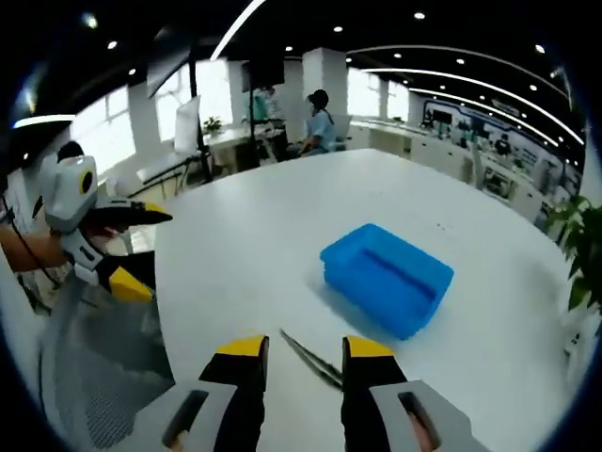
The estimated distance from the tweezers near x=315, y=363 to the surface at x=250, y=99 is 183 centimeters.
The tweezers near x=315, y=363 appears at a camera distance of 20 centimeters.
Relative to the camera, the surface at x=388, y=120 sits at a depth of 427 centimeters.
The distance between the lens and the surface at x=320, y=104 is 172 centimeters.
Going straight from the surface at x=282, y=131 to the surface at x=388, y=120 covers 375 centimeters.
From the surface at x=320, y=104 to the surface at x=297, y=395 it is 223 centimeters.
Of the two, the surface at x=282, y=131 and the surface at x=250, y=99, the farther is the surface at x=282, y=131.
